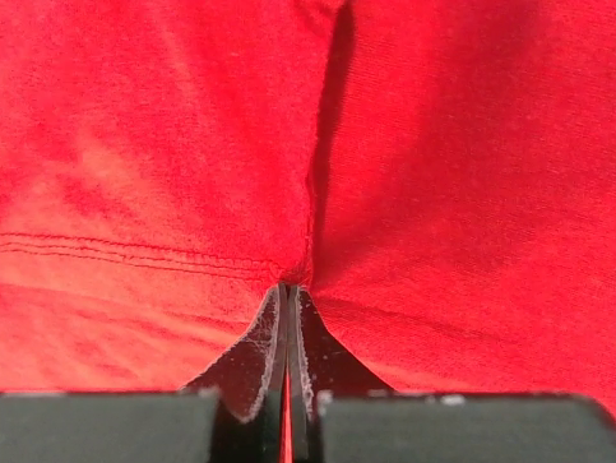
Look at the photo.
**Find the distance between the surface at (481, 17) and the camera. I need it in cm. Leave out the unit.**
11.2

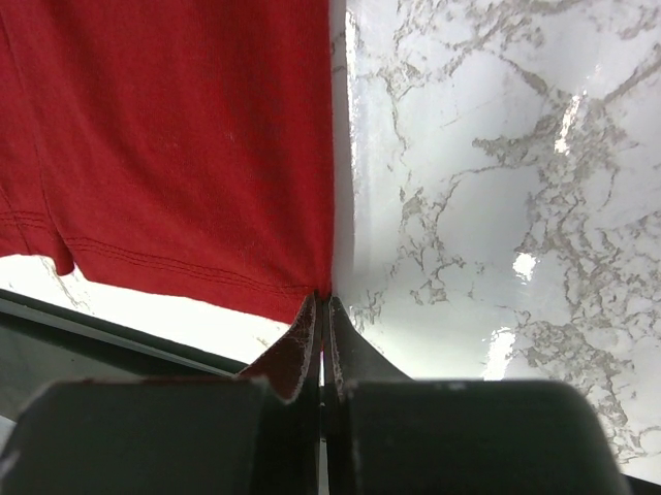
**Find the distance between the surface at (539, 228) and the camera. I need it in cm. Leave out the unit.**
11.4

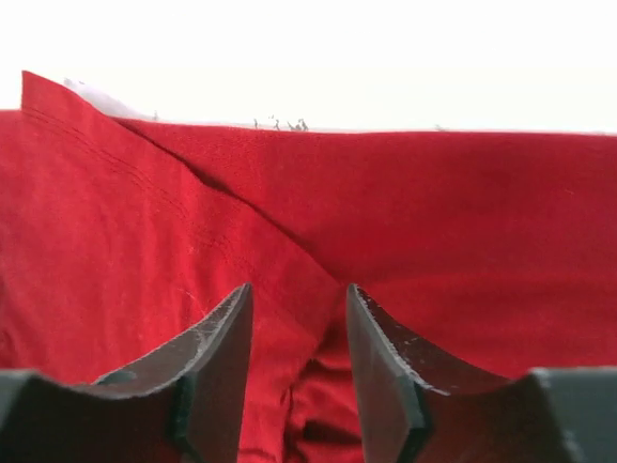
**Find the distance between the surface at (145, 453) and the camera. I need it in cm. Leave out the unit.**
5.5

